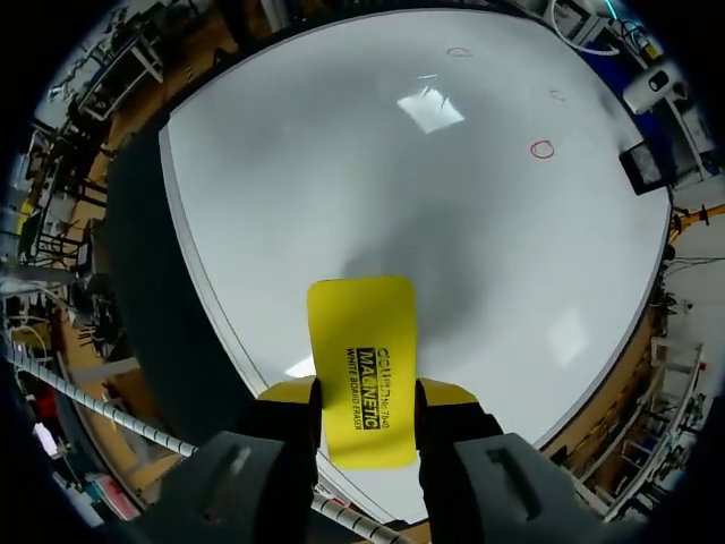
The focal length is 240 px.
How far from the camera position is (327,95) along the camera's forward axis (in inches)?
7.03

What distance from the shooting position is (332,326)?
95 mm

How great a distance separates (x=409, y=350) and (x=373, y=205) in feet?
0.374

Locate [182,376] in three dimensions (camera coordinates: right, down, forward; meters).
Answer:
(-0.179, 0.096, 0.164)

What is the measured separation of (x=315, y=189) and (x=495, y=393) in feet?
0.724

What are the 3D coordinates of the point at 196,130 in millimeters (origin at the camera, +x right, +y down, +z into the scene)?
(-194, -165, 179)

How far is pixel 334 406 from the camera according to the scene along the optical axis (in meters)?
0.095

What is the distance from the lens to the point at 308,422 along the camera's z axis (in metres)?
0.069

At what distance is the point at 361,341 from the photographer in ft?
0.309

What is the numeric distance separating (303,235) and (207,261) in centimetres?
9.0

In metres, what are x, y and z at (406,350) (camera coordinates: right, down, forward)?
(0.015, 0.030, 0.094)

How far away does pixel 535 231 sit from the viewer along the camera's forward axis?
16.9cm

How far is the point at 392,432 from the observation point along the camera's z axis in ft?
0.306

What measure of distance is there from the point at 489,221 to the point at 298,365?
0.186 meters

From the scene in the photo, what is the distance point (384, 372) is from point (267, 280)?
0.117 metres

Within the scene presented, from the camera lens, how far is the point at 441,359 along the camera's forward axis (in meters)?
0.164

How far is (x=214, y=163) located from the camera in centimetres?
17.5

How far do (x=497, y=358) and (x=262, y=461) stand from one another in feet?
0.586
